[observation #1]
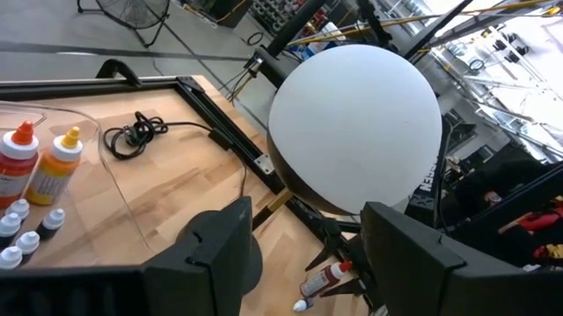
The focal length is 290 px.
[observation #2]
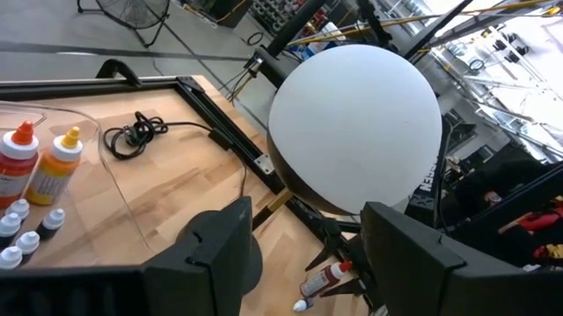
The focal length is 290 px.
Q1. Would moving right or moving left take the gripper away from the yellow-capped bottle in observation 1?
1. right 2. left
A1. 1.

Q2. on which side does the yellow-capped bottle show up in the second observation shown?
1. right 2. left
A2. 2.

